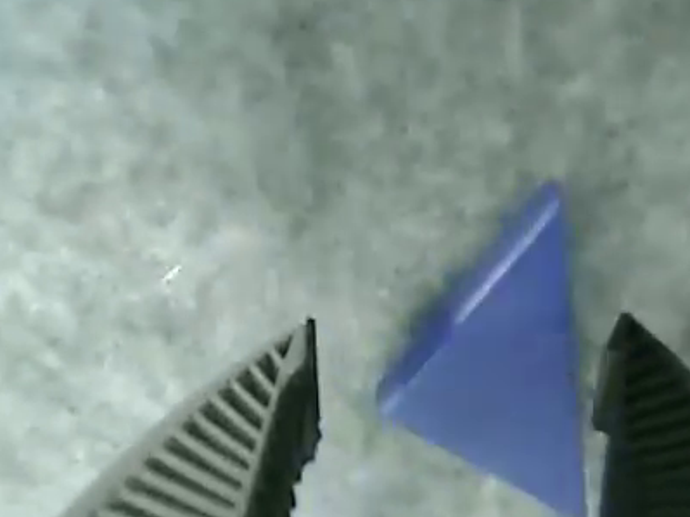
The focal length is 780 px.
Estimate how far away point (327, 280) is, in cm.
12.5
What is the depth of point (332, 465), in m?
0.14
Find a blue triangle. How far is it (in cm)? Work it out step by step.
Position in the image: (481, 384)
Edge pixels: (396, 362), (579, 350)
Apparent size = sqrt((579 - 396)^2 + (362 - 350)^2) = 183 px
Real size: about 3.0 cm
Depth = focal length * real size / apparent size = 780 * 3.0 / 183 = 12.8 cm
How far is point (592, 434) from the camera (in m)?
0.14
